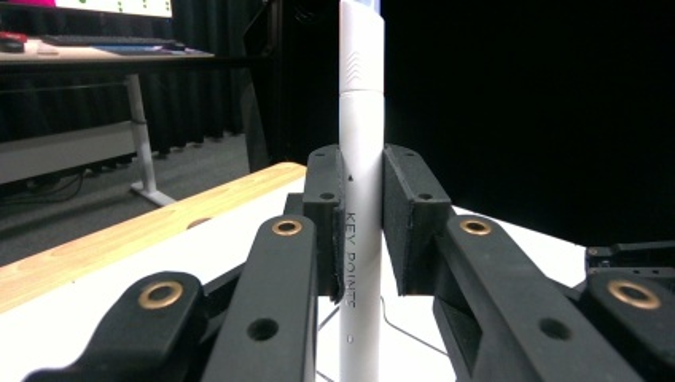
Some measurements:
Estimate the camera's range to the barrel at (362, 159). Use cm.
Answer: Roughly 11.5 cm from the viewpoint.
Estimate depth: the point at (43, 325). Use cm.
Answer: It's about 26.4 cm away.
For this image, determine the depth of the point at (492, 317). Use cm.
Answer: About 5.7 cm from the camera.
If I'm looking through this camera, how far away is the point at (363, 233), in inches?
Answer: The point at (363, 233) sits about 4.6 in away.
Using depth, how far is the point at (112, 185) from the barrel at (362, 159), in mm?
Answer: approx 2172 mm
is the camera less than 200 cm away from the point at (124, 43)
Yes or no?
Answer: Yes.
